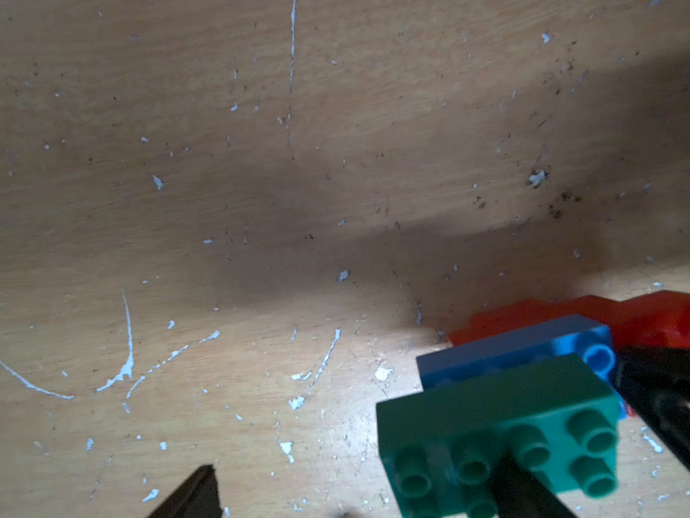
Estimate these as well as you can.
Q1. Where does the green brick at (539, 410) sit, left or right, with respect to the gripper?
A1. right

